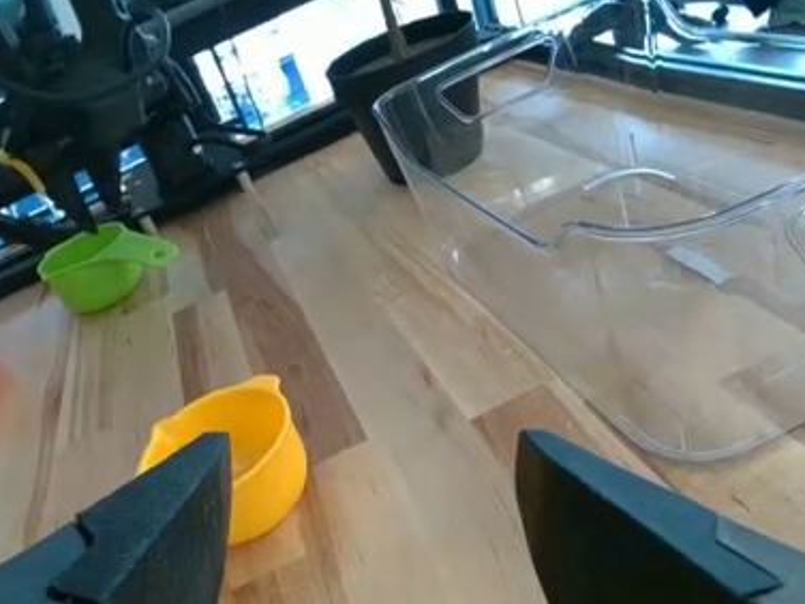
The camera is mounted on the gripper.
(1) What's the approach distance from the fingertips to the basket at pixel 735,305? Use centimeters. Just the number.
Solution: 19.8
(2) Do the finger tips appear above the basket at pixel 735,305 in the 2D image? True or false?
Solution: False.
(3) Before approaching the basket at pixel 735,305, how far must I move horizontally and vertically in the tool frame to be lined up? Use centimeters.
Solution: 17.6 to the right, 3.7 down
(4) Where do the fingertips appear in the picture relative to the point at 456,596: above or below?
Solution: Above.
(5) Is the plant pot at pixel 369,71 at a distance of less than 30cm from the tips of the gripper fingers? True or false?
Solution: False.
